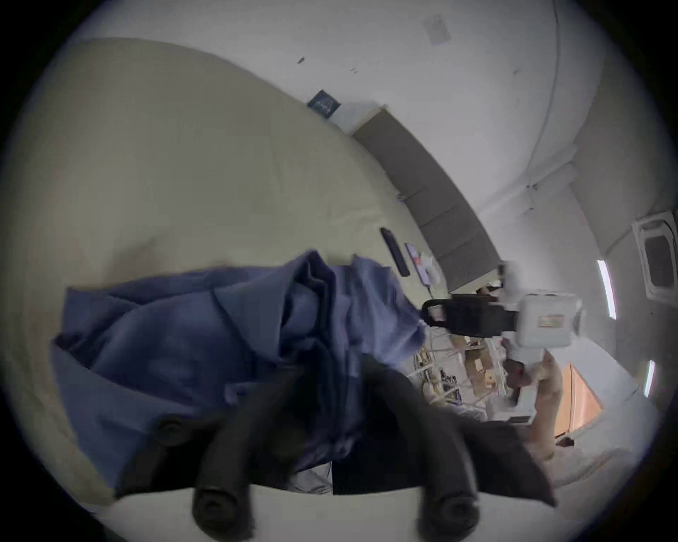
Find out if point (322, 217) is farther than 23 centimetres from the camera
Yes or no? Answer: yes
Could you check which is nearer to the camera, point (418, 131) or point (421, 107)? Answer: point (421, 107)
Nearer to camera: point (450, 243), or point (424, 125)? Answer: point (450, 243)
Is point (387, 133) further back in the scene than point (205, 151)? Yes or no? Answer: yes
